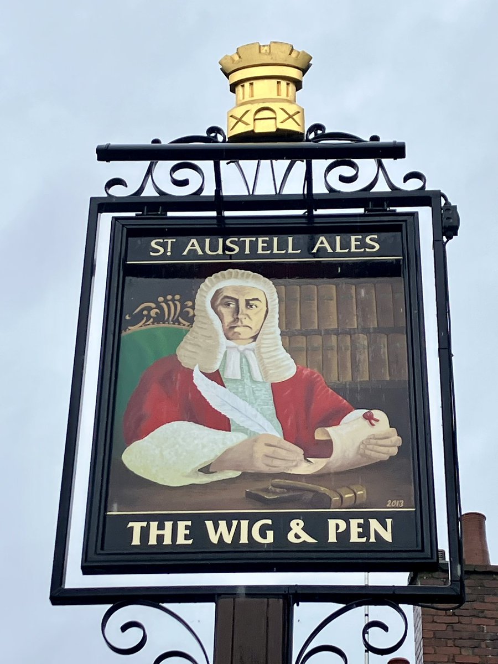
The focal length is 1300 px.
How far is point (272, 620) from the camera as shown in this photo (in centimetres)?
639

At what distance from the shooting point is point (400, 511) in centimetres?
667

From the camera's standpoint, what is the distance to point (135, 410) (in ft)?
23.6

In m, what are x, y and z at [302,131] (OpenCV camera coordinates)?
(0.33, -1.25, 8.15)

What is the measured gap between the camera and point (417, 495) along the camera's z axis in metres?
6.71

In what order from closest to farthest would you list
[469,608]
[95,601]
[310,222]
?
1. [95,601]
2. [310,222]
3. [469,608]

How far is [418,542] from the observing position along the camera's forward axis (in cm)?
655

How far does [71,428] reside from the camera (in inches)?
277

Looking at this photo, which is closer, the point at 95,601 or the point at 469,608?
the point at 95,601

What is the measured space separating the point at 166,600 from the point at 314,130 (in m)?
3.22

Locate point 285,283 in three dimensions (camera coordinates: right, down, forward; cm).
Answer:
(21, -29, 767)

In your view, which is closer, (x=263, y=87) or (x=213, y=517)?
(x=213, y=517)

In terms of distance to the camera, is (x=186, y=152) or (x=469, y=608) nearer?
(x=186, y=152)

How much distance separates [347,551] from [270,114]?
9.89 ft

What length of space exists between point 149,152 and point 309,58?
4.17 ft

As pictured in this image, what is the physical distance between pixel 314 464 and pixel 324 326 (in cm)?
93

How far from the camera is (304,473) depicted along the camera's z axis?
6.83m

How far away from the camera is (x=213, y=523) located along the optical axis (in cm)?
670

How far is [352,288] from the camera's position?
24.9 ft

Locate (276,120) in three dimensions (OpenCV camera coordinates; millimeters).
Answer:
(172, -1324, 8172)

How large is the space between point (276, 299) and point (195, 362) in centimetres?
62

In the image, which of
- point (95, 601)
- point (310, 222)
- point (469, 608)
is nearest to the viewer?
point (95, 601)

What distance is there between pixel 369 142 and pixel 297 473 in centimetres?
222
